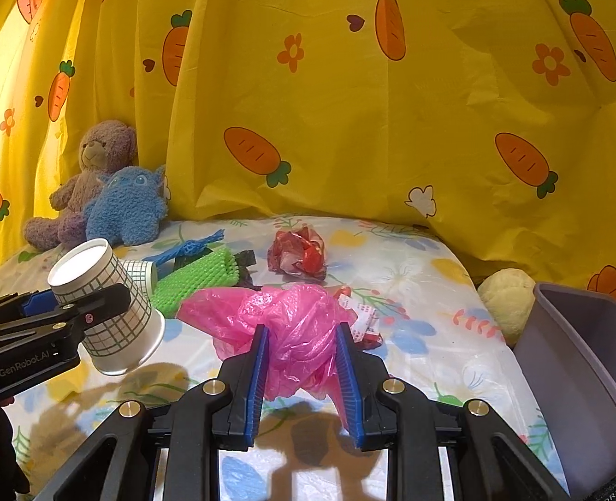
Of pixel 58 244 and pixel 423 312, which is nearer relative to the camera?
pixel 423 312

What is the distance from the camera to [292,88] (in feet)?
1.588

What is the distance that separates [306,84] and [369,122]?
144 millimetres

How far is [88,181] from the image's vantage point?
0.545 m

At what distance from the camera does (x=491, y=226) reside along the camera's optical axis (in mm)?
490

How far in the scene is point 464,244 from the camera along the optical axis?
49.9 centimetres

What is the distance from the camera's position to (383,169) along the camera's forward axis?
1.470 feet

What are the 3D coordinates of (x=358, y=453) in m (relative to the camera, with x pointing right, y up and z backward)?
(0.038, -0.147, -0.166)

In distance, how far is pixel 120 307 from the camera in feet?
0.463

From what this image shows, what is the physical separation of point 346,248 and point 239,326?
34.9 centimetres

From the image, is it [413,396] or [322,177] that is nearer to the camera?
[413,396]

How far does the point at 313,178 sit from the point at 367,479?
1.621 feet

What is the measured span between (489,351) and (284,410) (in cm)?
22.1

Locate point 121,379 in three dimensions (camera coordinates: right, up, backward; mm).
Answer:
(-178, -122, -209)

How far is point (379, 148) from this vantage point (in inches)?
16.93

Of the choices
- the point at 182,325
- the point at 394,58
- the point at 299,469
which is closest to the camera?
the point at 299,469

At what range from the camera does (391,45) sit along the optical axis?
0.337 meters

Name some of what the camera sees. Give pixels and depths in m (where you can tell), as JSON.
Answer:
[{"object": "pink bag", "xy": [294, 327], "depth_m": 0.119}, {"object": "grey bin", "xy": [602, 359]}]
